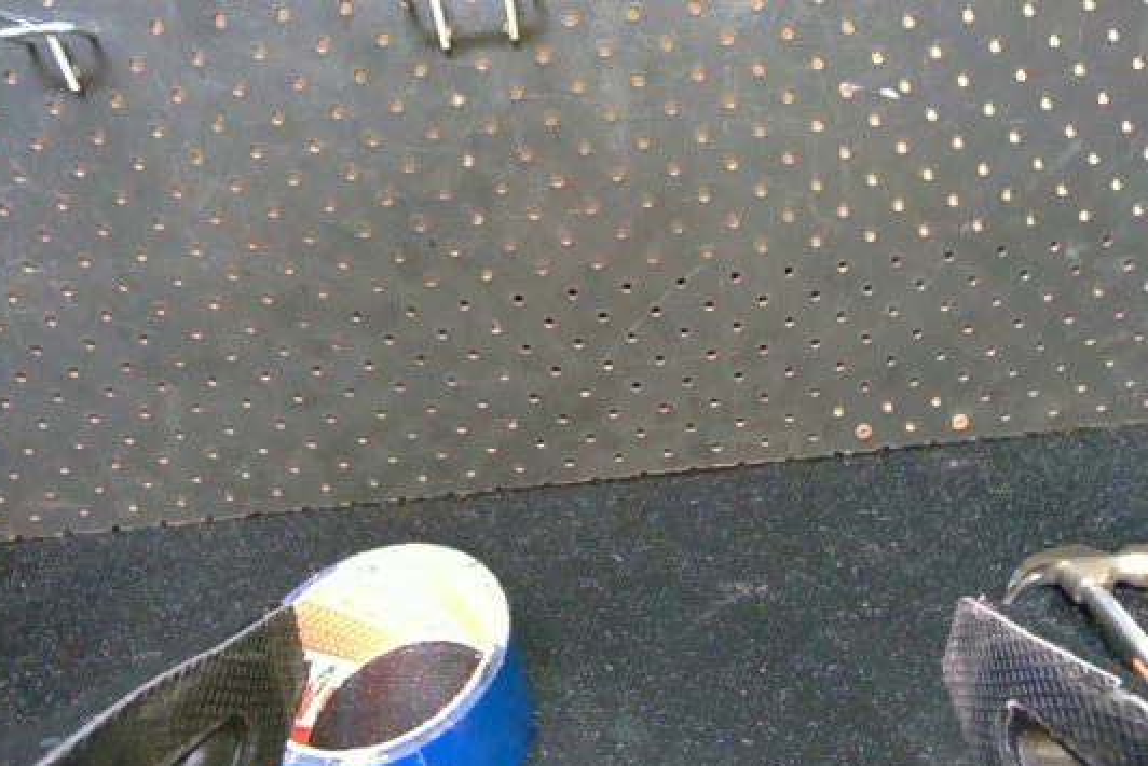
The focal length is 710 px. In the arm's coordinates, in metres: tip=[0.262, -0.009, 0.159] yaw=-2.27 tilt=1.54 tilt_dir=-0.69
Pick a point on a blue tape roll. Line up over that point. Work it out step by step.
Blue tape roll: at (469, 743)
Where the gripper would land: below the picture
Offset right in the picture ~ -0.060 m
Offset up in the picture ~ 0.059 m
Picture right, in the arm's axes = (cos(yaw), sin(yaw)) = (cos(-2.27), sin(-2.27)) = (-0.644, -0.765)
Picture up, in the arm's axes = (-sin(yaw), cos(yaw)) = (0.765, -0.644)
Move = offset right * picture right + offset up * picture up = -0.060 * (-0.644, -0.765) + 0.059 * (0.765, -0.644) = (0.084, 0.008) m
Target = tip + move = (0.262, -0.009) + (0.084, 0.008) = (0.346, -0.001) m
Distance to move = sqrt(0.084**2 + 0.008**2) = 0.084 m
Lined up already (within 0.02 m)? 0.084 >= 0.02, so no
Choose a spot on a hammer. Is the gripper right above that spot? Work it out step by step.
Hammer: at (1073, 568)
Where the gripper would land: below the picture
Offset right in the picture ~ 0.162 m
Offset up in the picture ~ 0.139 m
Picture right, in the arm's axes = (cos(yaw), sin(yaw)) = (cos(-2.27), sin(-2.27)) = (-0.644, -0.765)
Picture up, in the arm's axes = (-sin(yaw), cos(yaw)) = (0.765, -0.644)
Move = offset right * picture right + offset up * picture up = 0.162 * (-0.644, -0.765) + 0.139 * (0.765, -0.644) = (0.002, -0.213) m
Target = tip + move = (0.262, -0.009) + (0.002, -0.213) = (0.264, -0.222) m
Distance to move = sqrt(0.002**2 + (-0.213)**2) = 0.213 m
Lined up (within 0.02 m)? 0.213 >= 0.02, so no
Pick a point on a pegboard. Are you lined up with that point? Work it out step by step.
Pegboard: at (363, 268)
Where the gripper would land: below the picture
Offset right in the picture ~ -0.130 m
Offset up in the picture ~ 0.237 m
Picture right, in the arm's axes = (cos(yaw), sin(yaw)) = (cos(-2.27), sin(-2.27)) = (-0.644, -0.765)
Picture up, in the arm's axes = (-sin(yaw), cos(yaw)) = (0.765, -0.644)
Move = offset right * picture right + offset up * picture up = -0.130 * (-0.644, -0.765) + 0.237 * (0.765, -0.644) = (0.265, -0.053) m
Target = tip + move = (0.262, -0.009) + (0.265, -0.053) = (0.527, -0.062) m
Distance to move = sqrt(0.265**2 + (-0.053)**2) = 0.270 m
Lined up (within 0.02 m)? 0.270 >= 0.02, so no
